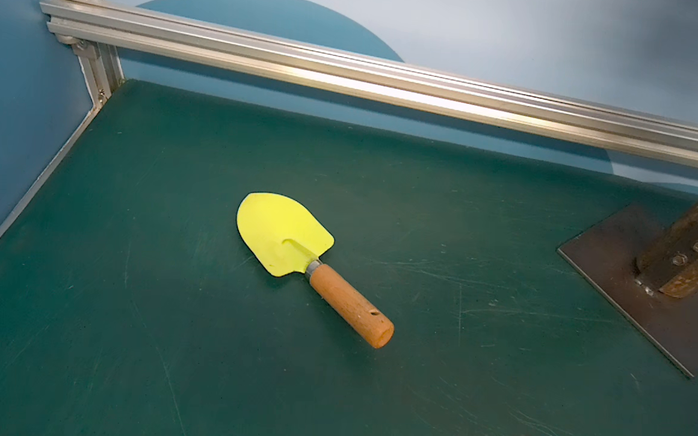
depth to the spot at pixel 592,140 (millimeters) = 445
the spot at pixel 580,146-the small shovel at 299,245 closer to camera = small shovel at 299,245
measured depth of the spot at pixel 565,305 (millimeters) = 387
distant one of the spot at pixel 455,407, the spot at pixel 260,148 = spot at pixel 260,148
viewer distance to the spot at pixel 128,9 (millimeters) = 409
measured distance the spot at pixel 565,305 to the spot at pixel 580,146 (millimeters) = 201
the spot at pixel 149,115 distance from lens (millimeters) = 441
